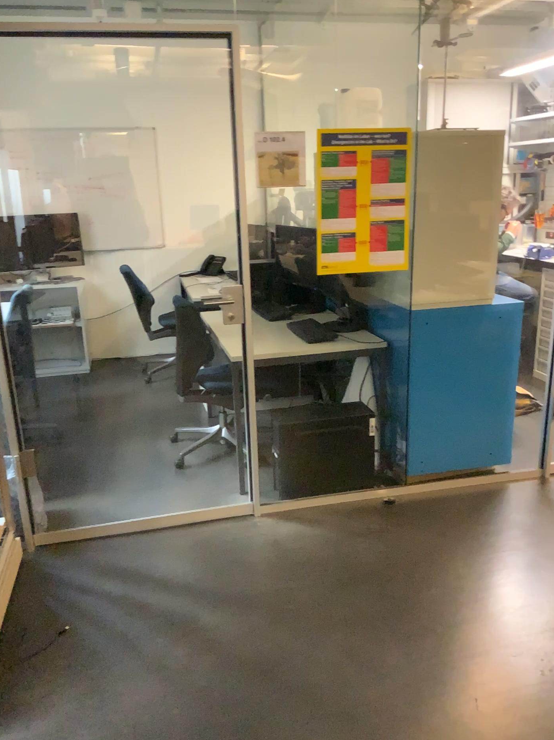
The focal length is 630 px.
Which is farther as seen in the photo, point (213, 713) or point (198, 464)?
point (198, 464)

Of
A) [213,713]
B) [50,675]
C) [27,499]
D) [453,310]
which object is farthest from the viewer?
[453,310]

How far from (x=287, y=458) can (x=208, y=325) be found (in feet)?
2.60

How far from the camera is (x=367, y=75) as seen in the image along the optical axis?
258 cm

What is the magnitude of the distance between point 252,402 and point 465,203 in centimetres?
133

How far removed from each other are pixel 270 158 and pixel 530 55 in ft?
4.04

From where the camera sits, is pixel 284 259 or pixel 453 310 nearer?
pixel 284 259

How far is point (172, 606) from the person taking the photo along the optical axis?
235 centimetres

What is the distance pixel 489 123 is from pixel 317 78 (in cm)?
82

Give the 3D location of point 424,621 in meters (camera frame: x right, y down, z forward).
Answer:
(0.52, 0.88, 2.22)

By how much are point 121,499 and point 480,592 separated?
1.74 m

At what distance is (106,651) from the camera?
2.13m

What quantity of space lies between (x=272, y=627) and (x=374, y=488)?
3.55ft

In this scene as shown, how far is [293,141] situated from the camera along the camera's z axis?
2.57m

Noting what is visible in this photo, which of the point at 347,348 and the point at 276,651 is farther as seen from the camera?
the point at 347,348

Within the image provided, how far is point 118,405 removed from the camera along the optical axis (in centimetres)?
460

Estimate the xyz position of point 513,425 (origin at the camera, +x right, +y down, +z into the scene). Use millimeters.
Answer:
(1280, 303, 3420)

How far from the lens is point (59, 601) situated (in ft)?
7.87

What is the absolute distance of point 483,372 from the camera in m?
3.13

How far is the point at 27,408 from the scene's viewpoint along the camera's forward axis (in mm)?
4321

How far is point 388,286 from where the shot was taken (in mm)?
3082

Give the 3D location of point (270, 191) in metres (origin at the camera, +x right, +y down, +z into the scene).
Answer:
(-0.03, -0.75, 2.63)

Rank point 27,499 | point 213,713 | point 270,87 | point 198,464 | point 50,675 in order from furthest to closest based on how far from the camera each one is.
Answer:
point 198,464 > point 27,499 > point 270,87 > point 50,675 > point 213,713
